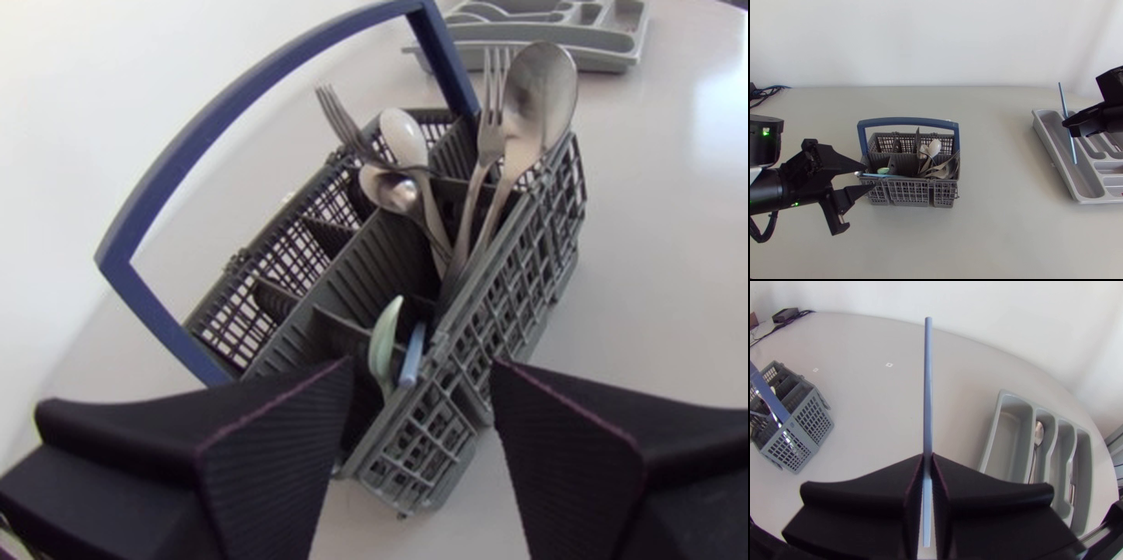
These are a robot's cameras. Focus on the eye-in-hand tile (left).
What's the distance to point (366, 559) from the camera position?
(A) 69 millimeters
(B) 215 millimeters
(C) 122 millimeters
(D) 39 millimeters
B

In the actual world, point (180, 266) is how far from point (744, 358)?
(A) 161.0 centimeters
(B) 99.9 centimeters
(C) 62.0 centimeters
C

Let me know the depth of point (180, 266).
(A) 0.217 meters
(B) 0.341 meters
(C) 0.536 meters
C

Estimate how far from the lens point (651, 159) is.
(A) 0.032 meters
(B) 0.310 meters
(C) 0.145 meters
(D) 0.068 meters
B

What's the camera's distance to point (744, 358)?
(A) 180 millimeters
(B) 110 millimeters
A

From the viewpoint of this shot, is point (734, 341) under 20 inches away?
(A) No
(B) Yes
B

